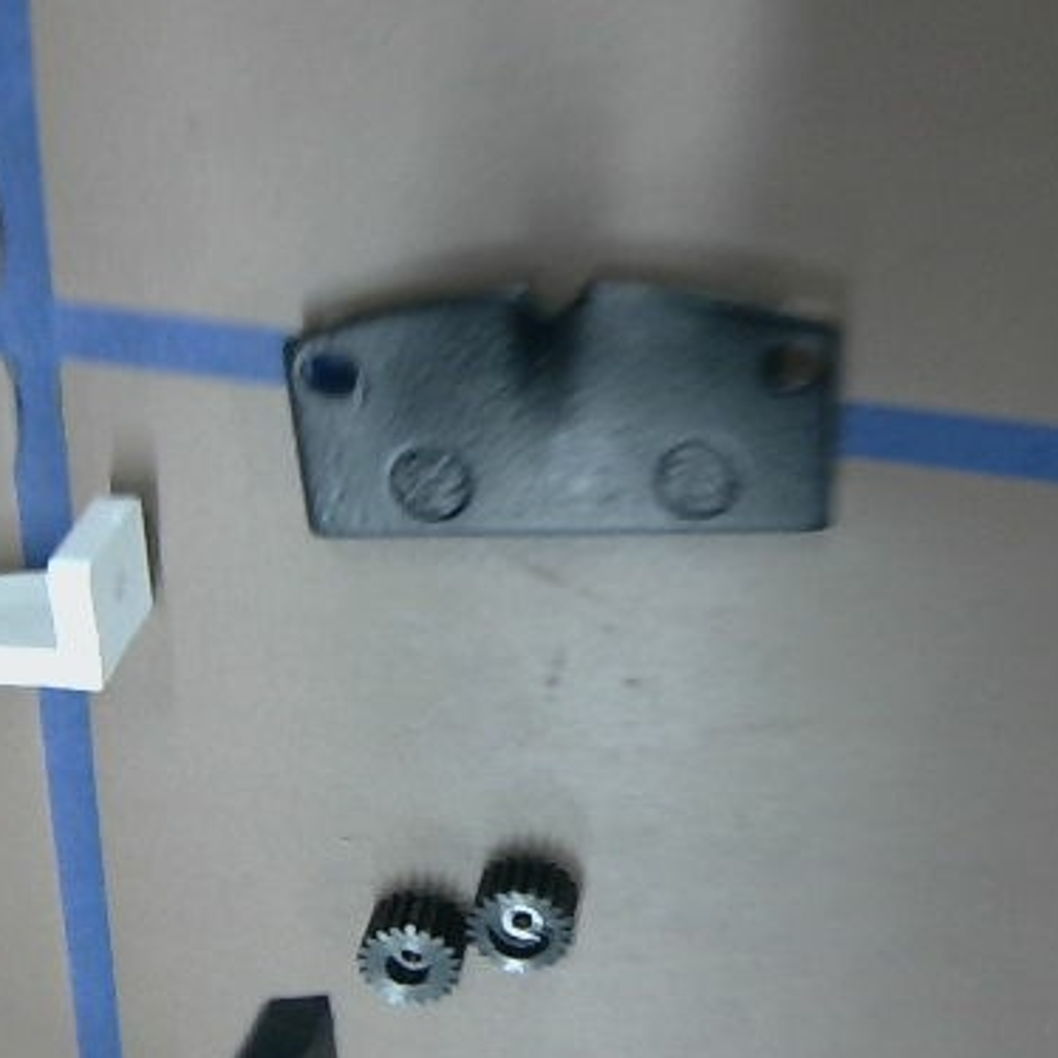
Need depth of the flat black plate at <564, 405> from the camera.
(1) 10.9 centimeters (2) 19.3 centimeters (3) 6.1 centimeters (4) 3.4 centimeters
2
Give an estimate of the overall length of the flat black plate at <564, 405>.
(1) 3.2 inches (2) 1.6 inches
1
